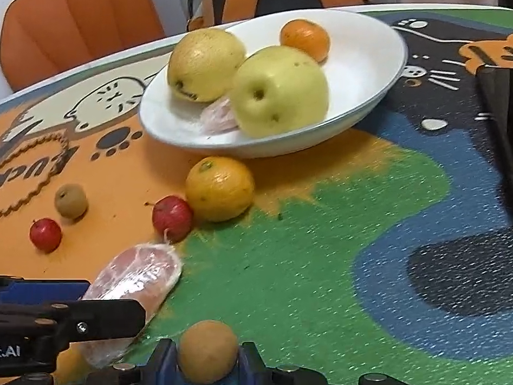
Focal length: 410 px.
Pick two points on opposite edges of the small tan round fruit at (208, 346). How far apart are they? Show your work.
Physical size ≈ 2.5 cm
Opposite edges: (208, 320), (208, 384)
Size in the image = 384 - 320 = 64 px
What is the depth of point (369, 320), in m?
0.174
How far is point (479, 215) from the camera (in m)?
0.181
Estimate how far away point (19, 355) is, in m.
0.128
